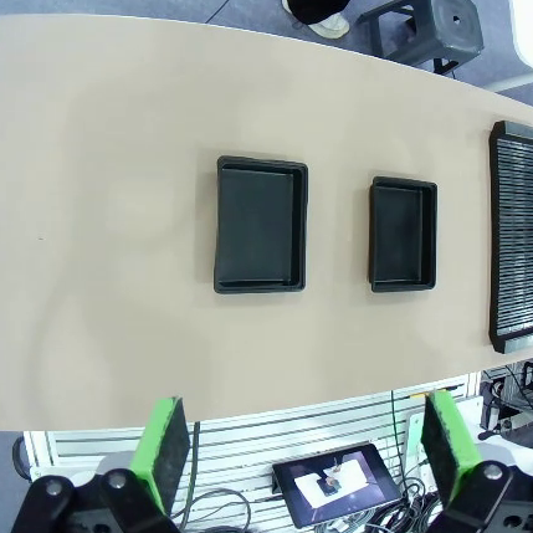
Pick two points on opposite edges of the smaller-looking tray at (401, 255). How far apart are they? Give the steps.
True size: about 18.8 cm
Edges: (402, 290), (404, 180)
Size in the image = sqrt((404 - 402)^2 + (290 - 180)^2) = 110 px
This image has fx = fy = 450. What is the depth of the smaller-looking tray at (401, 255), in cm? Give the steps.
Distance from the camera = focal length * true size / size in the image = 450 * 18.8 / 110 = 76.9 cm
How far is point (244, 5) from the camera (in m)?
1.451
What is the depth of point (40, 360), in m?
0.537
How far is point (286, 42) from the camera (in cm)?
64.9
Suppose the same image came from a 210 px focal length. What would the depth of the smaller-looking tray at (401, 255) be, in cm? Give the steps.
Distance from the camera = focal length * true size / size in the image = 210 * 18.8 / 110 = 35.9 cm
